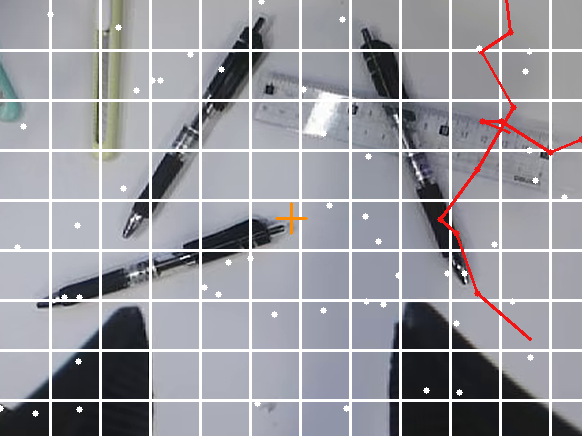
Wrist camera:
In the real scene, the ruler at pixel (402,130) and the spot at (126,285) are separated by 6.9 inches, point to point.
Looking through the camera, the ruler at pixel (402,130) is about 14.3 inches away.
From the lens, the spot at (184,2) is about 15.5 inches away.
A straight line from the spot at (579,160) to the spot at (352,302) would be 5.4 inches long.
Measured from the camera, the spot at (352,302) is 14.6 inches away.
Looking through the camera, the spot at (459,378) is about 3.7 inches away.
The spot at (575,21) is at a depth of 14.1 inches.
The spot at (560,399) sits 13.8 inches from the camera.
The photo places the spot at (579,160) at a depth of 14.0 inches.
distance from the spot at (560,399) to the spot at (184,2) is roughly 11.7 inches
